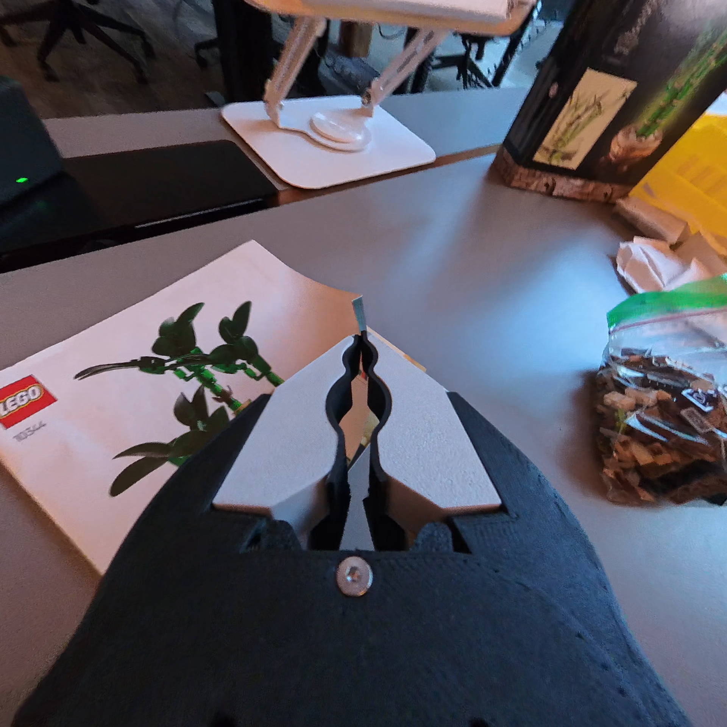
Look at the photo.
Compute the depth of the white document stand seen at 330,138 in camera coordinates. [centimetres] Answer in JSON.
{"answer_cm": 34.9}

Give me the range from the camera to the tabletop seen at 472,275. [centimetres] Answer in JSON.
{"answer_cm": 29.5}

Find the distance between point 176,19 and the tabletop seen at 472,275. [centimetres] Answer in JSON.
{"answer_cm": 320.2}

Next: the instruction booklet seen at 130,397 or the dark product box seen at 590,118, which is closer to the camera? Answer in JSON.
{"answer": "instruction booklet"}

